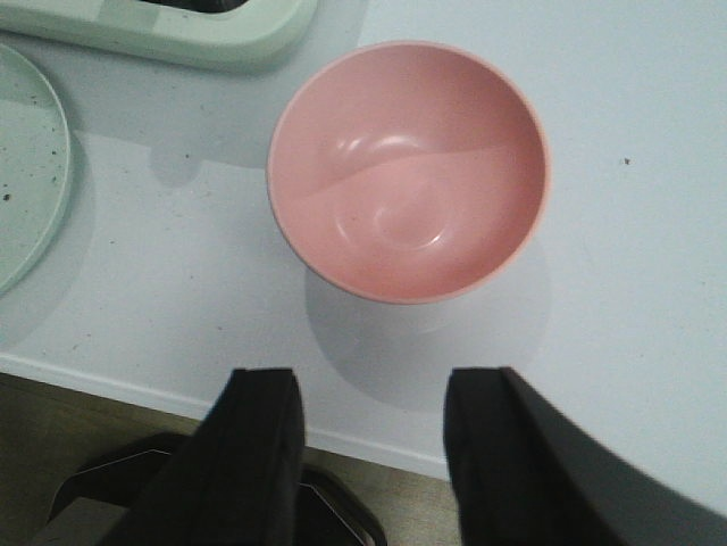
Query: Range to the pink bowl at x=410, y=171 (cm)?
Result: The scene depth at the pink bowl at x=410, y=171 is 31.7 centimetres.
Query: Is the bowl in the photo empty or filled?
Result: Empty
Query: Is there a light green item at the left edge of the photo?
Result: Yes, a light green round item is partly visible at the left edge.
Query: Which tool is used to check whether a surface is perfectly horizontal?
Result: A spirit level
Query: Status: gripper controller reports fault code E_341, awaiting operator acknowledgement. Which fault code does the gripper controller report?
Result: E_341
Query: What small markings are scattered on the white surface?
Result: Small dark specks
